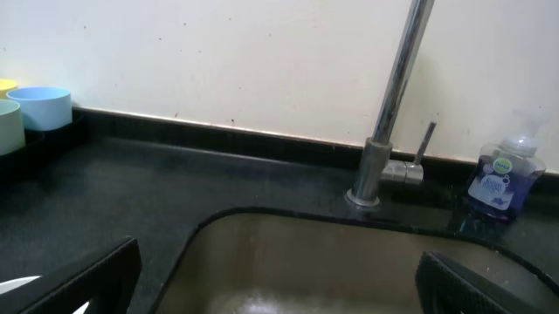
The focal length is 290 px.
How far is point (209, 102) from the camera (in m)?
0.418
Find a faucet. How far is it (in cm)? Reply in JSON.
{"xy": [379, 168], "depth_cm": 33.6}
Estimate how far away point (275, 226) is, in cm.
32.0
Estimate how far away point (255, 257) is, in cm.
30.1
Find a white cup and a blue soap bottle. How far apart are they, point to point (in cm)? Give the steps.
White cup: at (12, 135), depth ≈ 34.6 cm
Blue soap bottle: at (509, 169), depth ≈ 34.3 cm
Difference across the image ≈ 60.8 cm
Depth difference = 34.6 - 34.3 = 0.3 cm
Straight-line distance = sqrt(difference across the image^2 + depth difference^2) = sqrt(60.8^2 + 0.3^2) = 60.8 cm
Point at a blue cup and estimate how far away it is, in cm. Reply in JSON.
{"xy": [45, 101], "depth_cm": 39.0}
